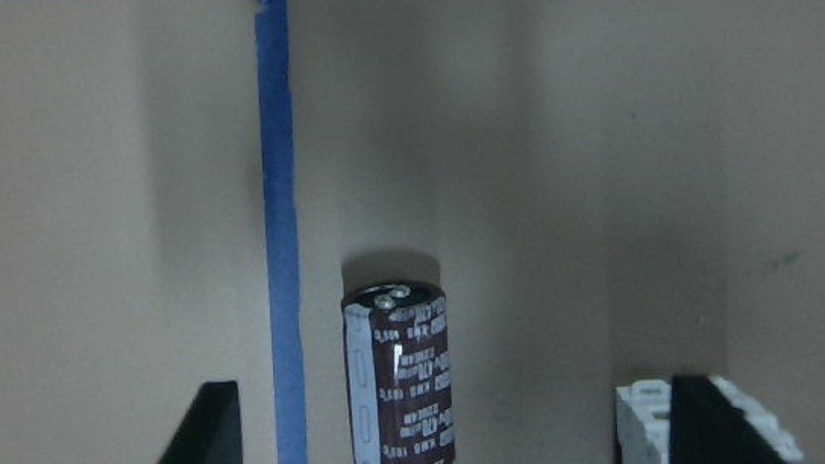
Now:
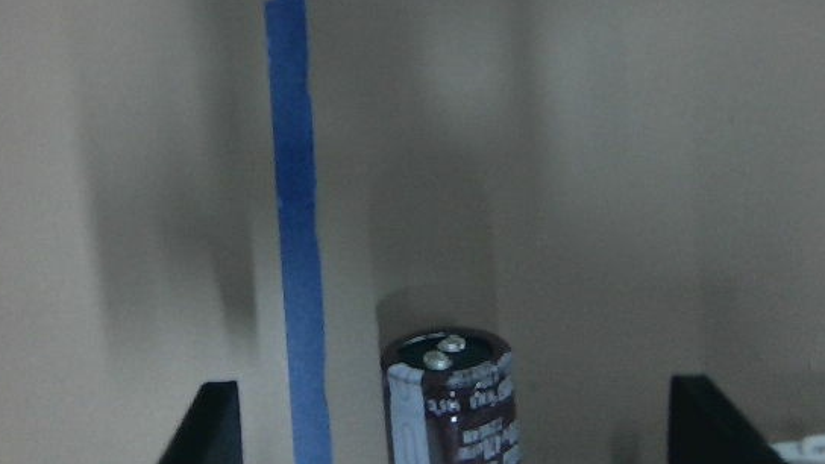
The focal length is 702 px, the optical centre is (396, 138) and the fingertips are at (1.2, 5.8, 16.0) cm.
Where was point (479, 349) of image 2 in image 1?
[420, 295]
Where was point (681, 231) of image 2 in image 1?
[589, 204]
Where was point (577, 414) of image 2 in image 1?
[502, 352]
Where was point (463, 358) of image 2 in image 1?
[405, 300]
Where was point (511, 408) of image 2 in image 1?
[443, 341]
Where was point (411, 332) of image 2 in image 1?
[369, 284]
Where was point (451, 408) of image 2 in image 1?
[392, 337]
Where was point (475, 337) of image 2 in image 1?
[419, 287]
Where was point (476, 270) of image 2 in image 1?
[423, 234]
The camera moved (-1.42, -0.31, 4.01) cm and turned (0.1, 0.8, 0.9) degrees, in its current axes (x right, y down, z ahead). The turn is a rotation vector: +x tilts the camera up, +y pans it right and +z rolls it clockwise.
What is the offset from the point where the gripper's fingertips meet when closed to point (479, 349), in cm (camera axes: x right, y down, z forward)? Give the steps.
Match in image 1: (420, 295)
Lens distortion: small
With the camera's turn undone = (420, 295) rotated by (-0.1, -0.8, -0.9) degrees = (413, 296)
Disparity in x = 413 − 479 = -66 px
Pixels from centre = 413 − 396 = 17 px
Depth = (focal length × move right − pixels from centre × move ahead) / disparity = (702 × (-1.42) − 17 × 4.01) / (-66) = (-996.84 − 68.17) / (-66) = -1065.01 / (-66) = 16.1 cm
Right of the camera = (x − centre x) × depth / focal length = (479 − 396) × 16.1 / 702 = 1.9 cm
Down from the camera = (y − centre y) × depth / focal length = (349 − 138) × 16.1 / 702 = 4.8 cm
From the fingertips = (right, down, depth) − fingertips = (1.9, 4.8, 16.1) − (1.2, 5.8, 16.0) = (0.7, -1.0, 0.1) cm
Would closing now pinch that exact spot? yes
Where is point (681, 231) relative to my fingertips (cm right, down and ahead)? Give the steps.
Match in image 1: (589, 204)
Lens distortion: small
With the camera's turn undone = (589, 204) rotated by (-0.1, -0.8, -0.9) degrees = (580, 202)
Disparity in x = 580 − 681 = -101 px
Pixels from centre = 580 − 396 = 184 px
Depth = (focal length × move right − pixels from centre × move ahead) / disparity = (702 × (-1.42) − 184 × 4.01) / (-101) = (-996.84 − 737.84) / (-101) = -1734.68 / (-101) = 17.2 cm
Right of the camera = (x − centre x) × depth / focal length = (681 − 396) × 17.2 / 702 = 7.0 cm
Down from the camera = (y − centre y) × depth / focal length = (231 − 138) × 17.2 / 702 = 2.3 cm
From the fingertips = (right, down, depth) − fingertips = (7.0, 2.3, 17.2) − (1.2, 5.8, 16.0) = (5.8, -3.5, 1.2) cm
Would closing now pinch that exact spot? no
